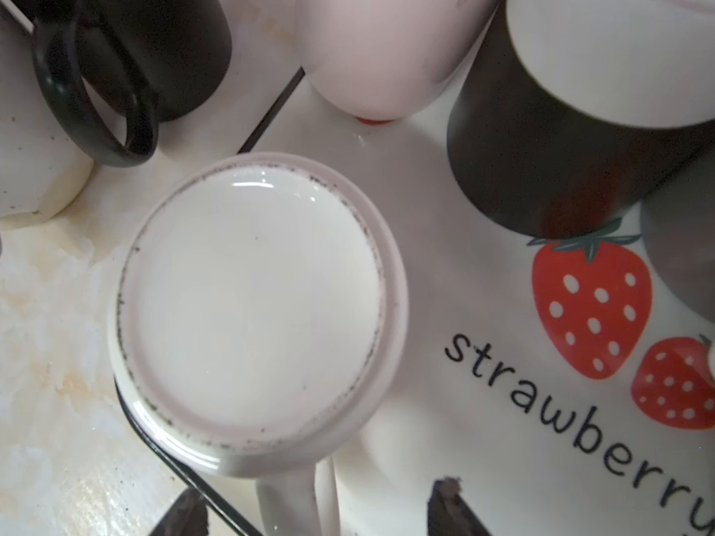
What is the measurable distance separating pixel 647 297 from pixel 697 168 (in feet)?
0.164

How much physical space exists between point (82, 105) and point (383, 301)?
0.424 feet

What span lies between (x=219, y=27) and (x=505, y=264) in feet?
0.581

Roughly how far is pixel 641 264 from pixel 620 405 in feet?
0.180

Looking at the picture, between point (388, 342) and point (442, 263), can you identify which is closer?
point (388, 342)

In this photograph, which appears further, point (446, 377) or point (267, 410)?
point (446, 377)

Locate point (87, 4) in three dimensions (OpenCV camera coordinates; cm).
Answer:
(-9.9, -9.1, 14.4)

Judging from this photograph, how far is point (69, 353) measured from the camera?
18.7 cm

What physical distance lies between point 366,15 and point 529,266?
0.115 metres

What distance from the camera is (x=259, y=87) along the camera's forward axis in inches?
8.59

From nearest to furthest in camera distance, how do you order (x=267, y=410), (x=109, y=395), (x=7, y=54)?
(x=267, y=410) < (x=7, y=54) < (x=109, y=395)

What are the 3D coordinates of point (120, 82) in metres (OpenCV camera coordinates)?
(-0.108, -0.079, 0.181)

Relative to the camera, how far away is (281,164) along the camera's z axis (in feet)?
0.371

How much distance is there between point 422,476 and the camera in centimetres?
16.9

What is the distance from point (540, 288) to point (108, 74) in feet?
0.678

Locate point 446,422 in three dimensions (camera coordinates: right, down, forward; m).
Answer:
(0.035, 0.058, 0.173)

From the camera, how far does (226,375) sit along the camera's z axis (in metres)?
0.102

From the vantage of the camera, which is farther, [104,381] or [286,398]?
[104,381]

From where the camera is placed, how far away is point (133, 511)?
17.0 centimetres

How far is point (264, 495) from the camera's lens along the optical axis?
0.105 metres

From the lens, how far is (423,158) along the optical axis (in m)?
0.202

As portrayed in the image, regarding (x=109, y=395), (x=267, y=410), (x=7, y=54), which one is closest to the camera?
(x=267, y=410)

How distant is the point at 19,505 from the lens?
172 millimetres
